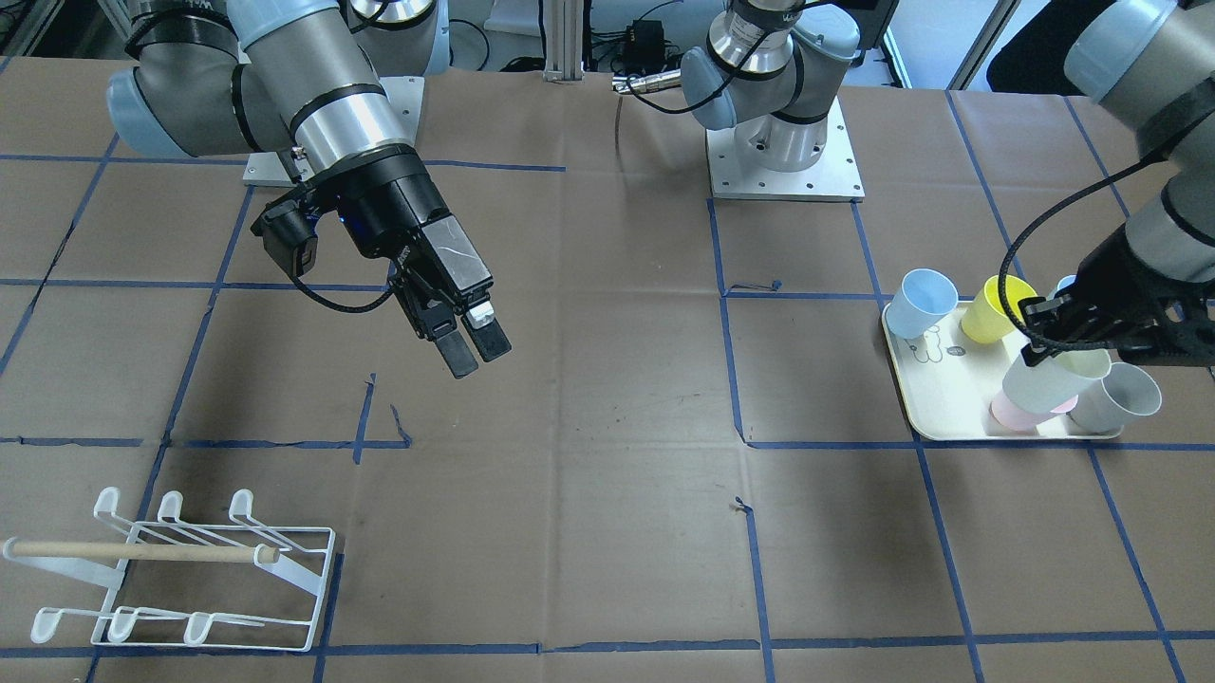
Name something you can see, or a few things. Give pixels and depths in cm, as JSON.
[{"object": "aluminium frame post", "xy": [564, 18], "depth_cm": 108.8}]
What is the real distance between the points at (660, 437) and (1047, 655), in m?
0.51
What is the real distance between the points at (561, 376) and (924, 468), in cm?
49.3
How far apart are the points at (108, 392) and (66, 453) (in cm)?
8.7
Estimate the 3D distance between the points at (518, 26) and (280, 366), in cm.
181.3
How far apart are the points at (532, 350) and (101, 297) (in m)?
0.61
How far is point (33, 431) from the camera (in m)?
0.83
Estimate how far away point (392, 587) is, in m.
0.76
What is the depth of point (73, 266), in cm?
94.9
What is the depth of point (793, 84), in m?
0.94
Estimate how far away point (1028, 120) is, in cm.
121.5
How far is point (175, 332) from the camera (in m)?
0.91
